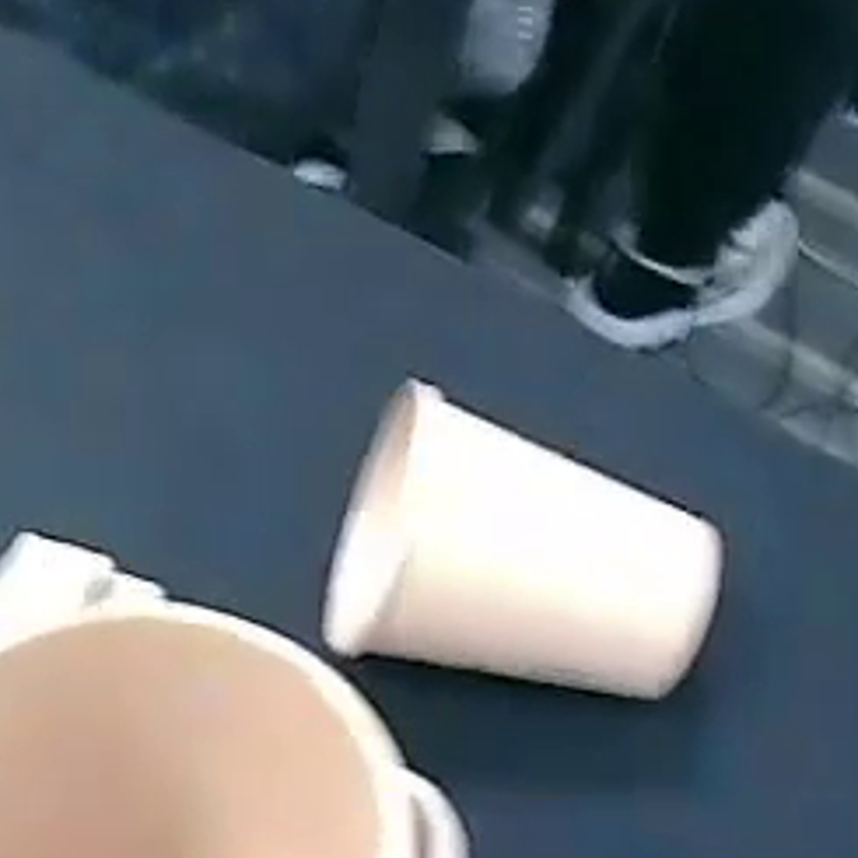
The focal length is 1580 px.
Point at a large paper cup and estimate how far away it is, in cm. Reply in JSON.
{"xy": [492, 555], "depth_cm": 40.5}
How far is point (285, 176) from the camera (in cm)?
51.1
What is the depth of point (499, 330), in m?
0.51
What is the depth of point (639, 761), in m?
0.45
